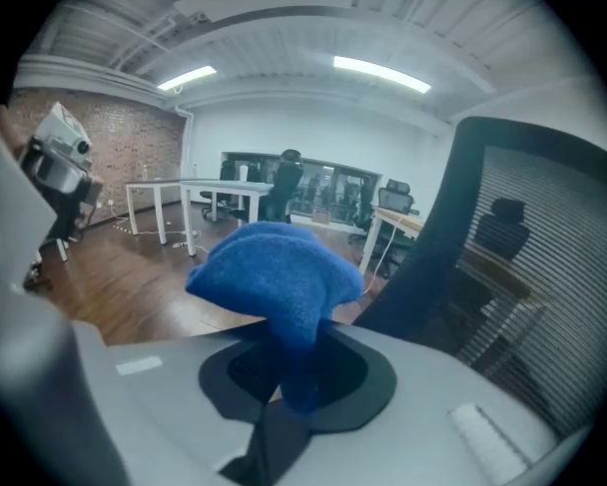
How far does the camera sit from the spot at pixel (360,146)?
[A] 185 cm
[B] 264 cm
[C] 130 cm
Answer: [B] 264 cm
What's the distance to the spot at pixel (300,132) from the camera position?
[A] 84 cm
[B] 150 cm
[C] 268 cm
Answer: [C] 268 cm
Depth order question: does the spot at pixel (179,175) come after the spot at pixel (256,190) going away from the camera?
[A] Yes
[B] No
Answer: [A] Yes
If I'm looking through this camera, how far away is the spot at pixel (413,210)?
[A] 204 cm
[B] 117 cm
Answer: [A] 204 cm
What's the camera depth reading for the spot at pixel (355,254)?
[A] 402 cm
[B] 112 cm
[C] 763 cm
[D] 212 cm
Answer: [D] 212 cm
How far into the scene is the spot at pixel (386,203), counting from the camera?
[A] 387 cm
[B] 188 cm
Answer: [B] 188 cm
